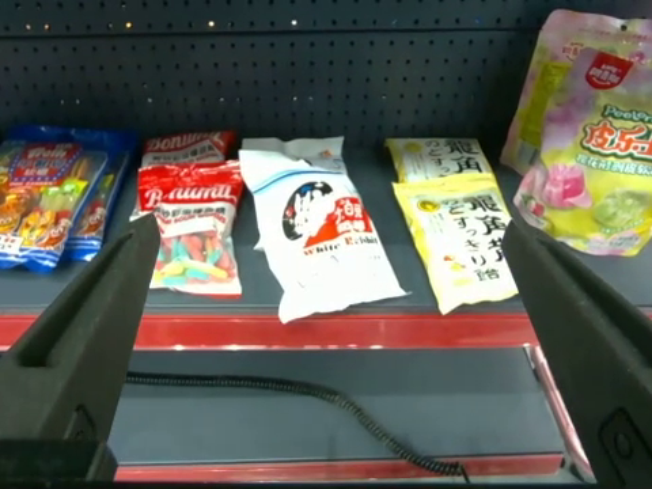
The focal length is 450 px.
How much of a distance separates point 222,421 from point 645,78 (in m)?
0.72

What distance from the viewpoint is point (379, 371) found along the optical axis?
2.610 ft

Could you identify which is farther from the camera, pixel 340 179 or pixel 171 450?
pixel 171 450

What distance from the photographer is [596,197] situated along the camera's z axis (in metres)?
0.48

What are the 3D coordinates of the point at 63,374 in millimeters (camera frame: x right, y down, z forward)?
(-45, 22, 73)

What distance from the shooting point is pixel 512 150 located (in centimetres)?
60.3

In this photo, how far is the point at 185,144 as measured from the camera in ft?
1.90

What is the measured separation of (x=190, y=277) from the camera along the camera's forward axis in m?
0.45

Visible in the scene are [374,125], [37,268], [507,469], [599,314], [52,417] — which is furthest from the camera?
[507,469]

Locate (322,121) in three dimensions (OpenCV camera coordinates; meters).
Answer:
(-0.005, -0.166, 0.605)

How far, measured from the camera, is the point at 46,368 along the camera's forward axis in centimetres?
7.4

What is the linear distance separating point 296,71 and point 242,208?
0.18 metres

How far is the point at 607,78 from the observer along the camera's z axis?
461 millimetres

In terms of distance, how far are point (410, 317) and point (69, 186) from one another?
41.4cm

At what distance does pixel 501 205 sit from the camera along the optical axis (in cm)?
53.9

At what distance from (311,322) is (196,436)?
1.330 ft

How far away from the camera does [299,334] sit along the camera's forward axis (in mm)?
446

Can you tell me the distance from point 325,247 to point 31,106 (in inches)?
17.29

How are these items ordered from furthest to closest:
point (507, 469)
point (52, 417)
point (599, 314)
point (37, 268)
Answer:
1. point (507, 469)
2. point (37, 268)
3. point (599, 314)
4. point (52, 417)

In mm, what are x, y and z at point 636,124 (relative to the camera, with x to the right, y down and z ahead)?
(299, -116, 444)

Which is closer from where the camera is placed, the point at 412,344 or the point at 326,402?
the point at 412,344

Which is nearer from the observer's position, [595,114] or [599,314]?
[599,314]

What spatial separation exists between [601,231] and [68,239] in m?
0.59
